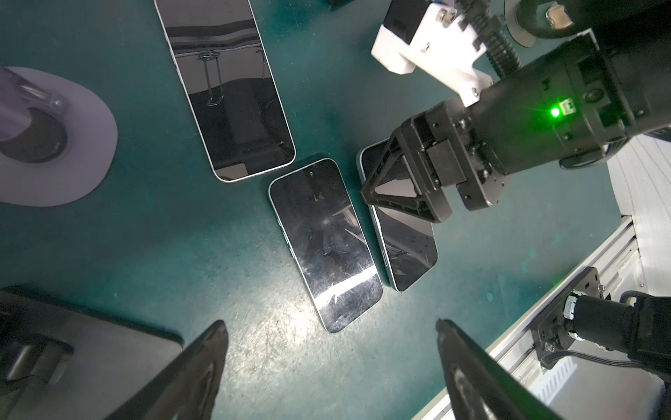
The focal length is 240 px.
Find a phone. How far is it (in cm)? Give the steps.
Position in the image: (308, 194)
Opposite edges: (298, 169), (355, 318)
Apparent span = sqrt((355 - 298)^2 + (318 - 169)^2) = 160 px
Physical span: about 14.7 cm
Depth = focal length * physical span / apparent span = 240 * 14.7 / 160 = 22.1 cm
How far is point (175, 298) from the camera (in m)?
0.180
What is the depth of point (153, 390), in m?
0.061
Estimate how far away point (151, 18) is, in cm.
18.2
